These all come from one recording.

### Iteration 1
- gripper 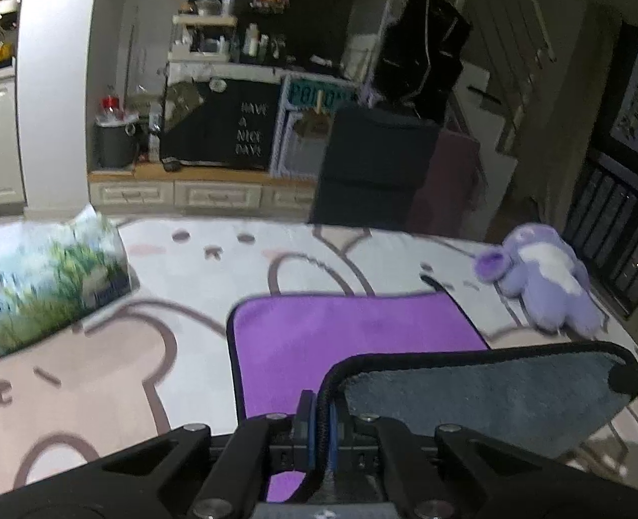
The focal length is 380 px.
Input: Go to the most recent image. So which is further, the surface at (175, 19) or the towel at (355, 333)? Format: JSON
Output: {"answer": "surface at (175, 19)"}

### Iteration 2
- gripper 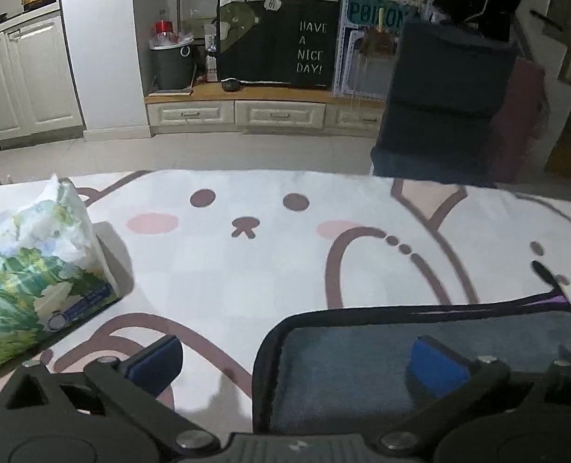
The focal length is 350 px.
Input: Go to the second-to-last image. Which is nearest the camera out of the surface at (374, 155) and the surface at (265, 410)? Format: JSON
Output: {"answer": "surface at (265, 410)"}
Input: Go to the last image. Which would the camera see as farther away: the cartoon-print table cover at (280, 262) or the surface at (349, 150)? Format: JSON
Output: {"answer": "surface at (349, 150)"}
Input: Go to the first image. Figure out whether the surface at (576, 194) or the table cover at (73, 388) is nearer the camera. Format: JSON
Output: {"answer": "table cover at (73, 388)"}
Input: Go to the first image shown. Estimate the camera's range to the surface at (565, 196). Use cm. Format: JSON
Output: {"answer_cm": 252.1}
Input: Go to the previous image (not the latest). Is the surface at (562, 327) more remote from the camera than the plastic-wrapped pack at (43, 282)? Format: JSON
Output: {"answer": true}
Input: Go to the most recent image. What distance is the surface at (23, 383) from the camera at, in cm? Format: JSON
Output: {"answer_cm": 7.1}
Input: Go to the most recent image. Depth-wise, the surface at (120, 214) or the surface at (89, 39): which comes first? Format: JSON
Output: {"answer": "surface at (120, 214)"}
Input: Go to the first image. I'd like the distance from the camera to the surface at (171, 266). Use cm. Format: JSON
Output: {"answer_cm": 42.3}
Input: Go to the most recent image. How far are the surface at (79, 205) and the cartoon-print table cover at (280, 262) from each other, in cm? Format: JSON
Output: {"answer_cm": 16.0}
